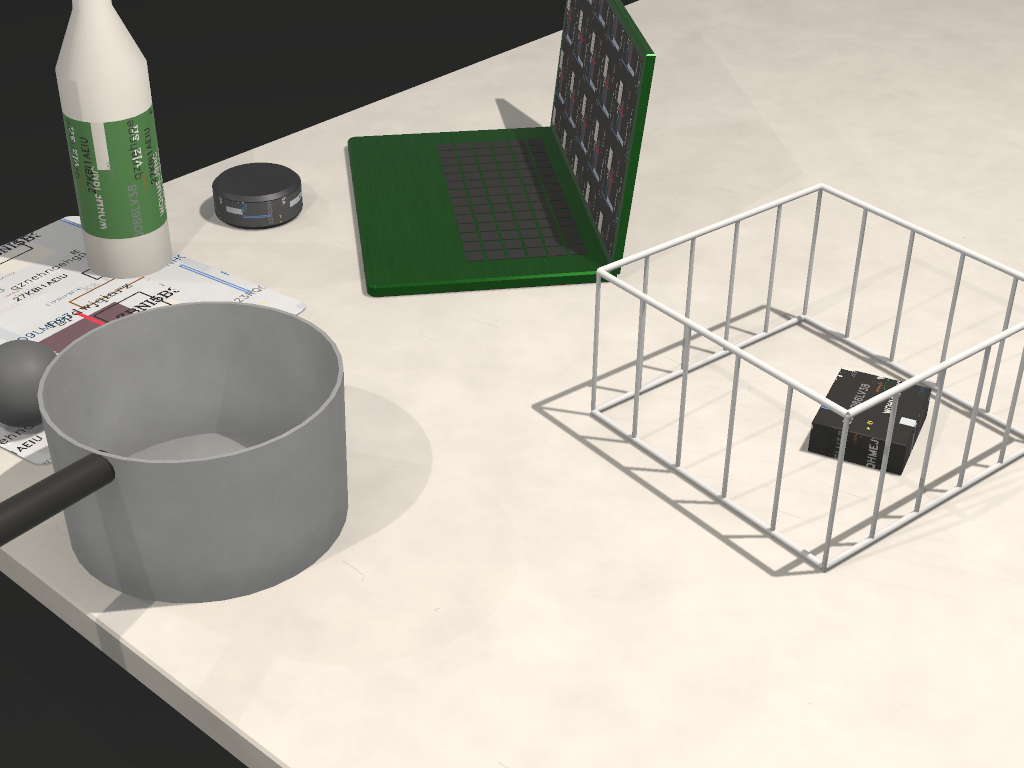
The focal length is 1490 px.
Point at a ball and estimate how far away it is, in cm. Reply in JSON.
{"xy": [22, 381], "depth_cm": 109.8}
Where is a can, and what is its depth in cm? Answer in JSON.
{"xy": [257, 195], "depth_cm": 140.8}
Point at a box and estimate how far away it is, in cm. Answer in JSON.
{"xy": [870, 421], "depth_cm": 110.8}
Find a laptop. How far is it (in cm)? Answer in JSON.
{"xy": [514, 178], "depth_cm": 149.5}
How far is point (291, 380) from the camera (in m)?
1.09
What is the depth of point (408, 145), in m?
1.56
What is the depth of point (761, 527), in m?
1.04
